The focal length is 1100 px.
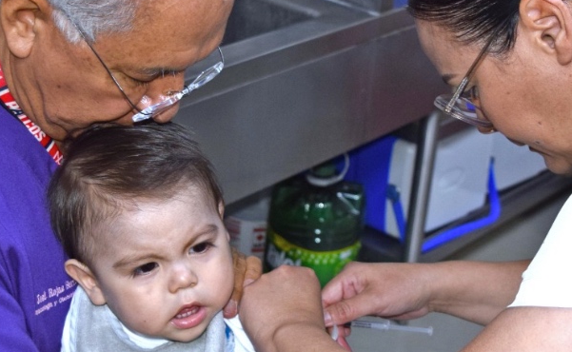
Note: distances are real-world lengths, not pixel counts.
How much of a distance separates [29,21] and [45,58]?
44mm

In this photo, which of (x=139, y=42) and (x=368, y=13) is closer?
(x=139, y=42)

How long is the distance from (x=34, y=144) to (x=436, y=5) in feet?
1.62

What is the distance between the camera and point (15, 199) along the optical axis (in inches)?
49.3

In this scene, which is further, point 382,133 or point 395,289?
point 382,133

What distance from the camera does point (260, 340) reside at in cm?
131

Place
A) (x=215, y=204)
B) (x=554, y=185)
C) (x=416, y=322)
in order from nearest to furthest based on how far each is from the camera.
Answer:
(x=215, y=204), (x=416, y=322), (x=554, y=185)

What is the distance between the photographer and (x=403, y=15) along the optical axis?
2463 millimetres

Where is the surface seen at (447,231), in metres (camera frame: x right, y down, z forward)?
(0.46, 0.16, 3.10)

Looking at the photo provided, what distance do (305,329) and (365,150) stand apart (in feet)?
5.79

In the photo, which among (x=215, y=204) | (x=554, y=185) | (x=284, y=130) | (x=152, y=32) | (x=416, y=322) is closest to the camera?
(x=152, y=32)

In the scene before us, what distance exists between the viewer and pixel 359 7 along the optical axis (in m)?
2.45

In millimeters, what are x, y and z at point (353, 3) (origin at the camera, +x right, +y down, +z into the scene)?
(151, -385, 2462)

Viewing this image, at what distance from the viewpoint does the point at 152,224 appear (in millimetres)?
1330

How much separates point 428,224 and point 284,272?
1.72 m

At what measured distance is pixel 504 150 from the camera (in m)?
3.35

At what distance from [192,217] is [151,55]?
227 millimetres

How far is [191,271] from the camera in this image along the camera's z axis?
136 cm

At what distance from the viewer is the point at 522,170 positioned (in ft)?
11.5

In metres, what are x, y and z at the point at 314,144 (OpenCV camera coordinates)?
(0.06, -0.07, 2.42)

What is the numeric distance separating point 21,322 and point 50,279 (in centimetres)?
11

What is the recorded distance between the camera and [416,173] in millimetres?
2907
